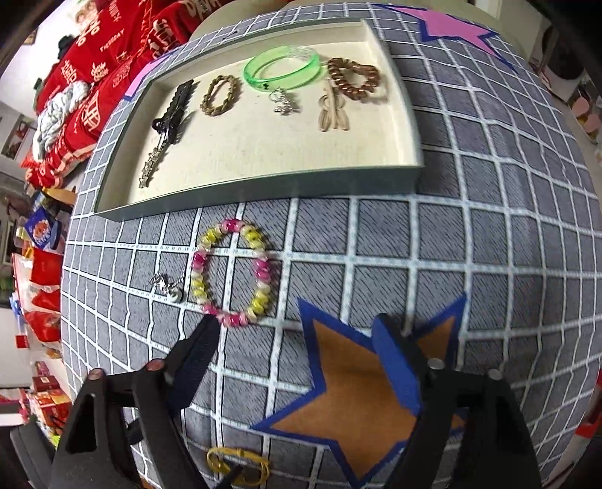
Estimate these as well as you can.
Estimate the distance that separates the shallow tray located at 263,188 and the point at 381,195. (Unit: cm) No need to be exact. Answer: 7 centimetres
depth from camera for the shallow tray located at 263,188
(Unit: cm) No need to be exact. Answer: 14 centimetres
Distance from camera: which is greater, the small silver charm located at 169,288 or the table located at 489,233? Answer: The small silver charm
